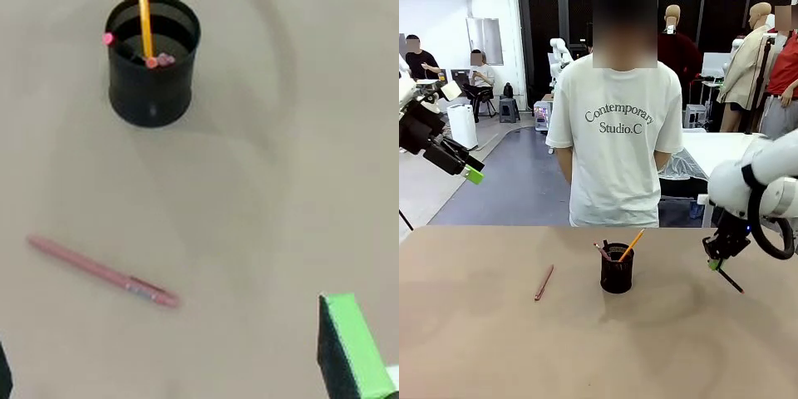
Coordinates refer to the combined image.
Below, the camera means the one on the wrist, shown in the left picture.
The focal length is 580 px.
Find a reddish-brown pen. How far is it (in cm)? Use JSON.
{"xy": [104, 270], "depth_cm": 49.3}
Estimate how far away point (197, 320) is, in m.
0.48
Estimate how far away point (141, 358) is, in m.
0.46
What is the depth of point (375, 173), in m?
0.55
